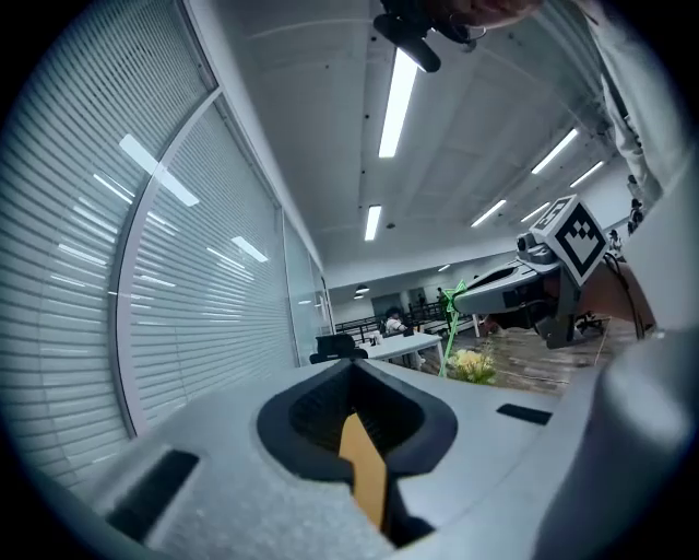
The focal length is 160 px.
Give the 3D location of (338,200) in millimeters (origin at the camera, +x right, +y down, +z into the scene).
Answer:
(-264, -1707, 3355)

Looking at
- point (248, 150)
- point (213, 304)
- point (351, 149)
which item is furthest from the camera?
point (351, 149)

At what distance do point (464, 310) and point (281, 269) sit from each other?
4.268 ft

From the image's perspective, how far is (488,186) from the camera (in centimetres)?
344.7

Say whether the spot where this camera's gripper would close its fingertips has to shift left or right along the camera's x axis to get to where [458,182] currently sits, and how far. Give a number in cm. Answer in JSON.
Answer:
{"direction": "right", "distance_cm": 267.0}

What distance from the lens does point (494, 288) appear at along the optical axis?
0.490ft

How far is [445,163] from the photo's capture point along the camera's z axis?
2.77m

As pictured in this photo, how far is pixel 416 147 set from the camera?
2.39 metres

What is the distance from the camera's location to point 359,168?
2.65 meters

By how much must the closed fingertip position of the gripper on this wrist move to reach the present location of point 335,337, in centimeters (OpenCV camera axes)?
(-12.7, 42.3, 120.7)

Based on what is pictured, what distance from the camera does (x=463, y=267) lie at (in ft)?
16.89

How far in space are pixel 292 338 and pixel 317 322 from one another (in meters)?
1.12

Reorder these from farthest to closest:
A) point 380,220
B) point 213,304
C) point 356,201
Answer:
1. point 380,220
2. point 356,201
3. point 213,304

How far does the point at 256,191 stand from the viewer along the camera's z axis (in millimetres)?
971

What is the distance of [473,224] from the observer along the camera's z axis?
416.1cm

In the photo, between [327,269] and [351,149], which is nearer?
[351,149]

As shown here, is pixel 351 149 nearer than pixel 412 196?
Yes

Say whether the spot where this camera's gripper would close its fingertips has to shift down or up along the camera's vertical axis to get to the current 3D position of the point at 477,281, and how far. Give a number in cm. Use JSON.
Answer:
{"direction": "up", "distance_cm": 5.1}

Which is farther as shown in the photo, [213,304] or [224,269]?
[224,269]

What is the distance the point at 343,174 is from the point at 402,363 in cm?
412.3

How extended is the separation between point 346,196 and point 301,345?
3.04 metres

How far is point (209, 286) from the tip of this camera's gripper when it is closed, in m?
0.62

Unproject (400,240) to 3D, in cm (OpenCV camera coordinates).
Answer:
(153.9, -122.4, 489.1)

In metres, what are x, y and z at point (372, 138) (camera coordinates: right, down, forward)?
(0.366, -2.281, 2.171)

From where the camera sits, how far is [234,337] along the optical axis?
0.56 metres

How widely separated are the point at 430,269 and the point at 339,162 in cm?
416.7

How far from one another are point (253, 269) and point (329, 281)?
3992 mm
